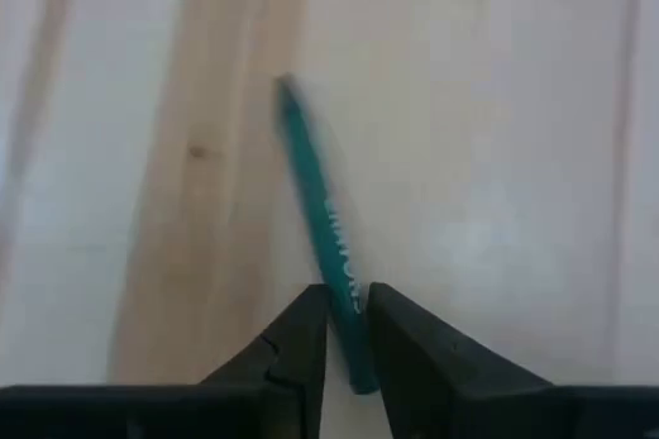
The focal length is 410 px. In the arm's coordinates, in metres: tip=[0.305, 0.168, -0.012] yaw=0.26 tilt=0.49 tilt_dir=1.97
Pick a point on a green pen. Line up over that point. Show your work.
Green pen: at (321, 228)
Where the gripper would land: (349, 301)
Gap right in the image ≈ -0.007 m
Gap up in the image ≈ 0.019 m
Image right, in the arm's axes = (cos(yaw), sin(yaw)) = (cos(0.26), sin(0.26)) = (0.966, 0.257)
Image up, in the arm's axes = (-sin(yaw), cos(yaw)) = (-0.257, 0.966)
Move = gap right × image right + gap up × image up = -0.007 × (0.966, 0.257) + 0.019 × (-0.257, 0.966) = (-0.012, 0.017) m
New position = tip + move = (0.305, 0.168) + (-0.012, 0.017) = (0.293, 0.185) m
Distance to move = √((-0.012)² + 0.017²) = 0.021 m
Lined up to begin with (within 0.02 m)? 0.021 ≥ 0.02, so no
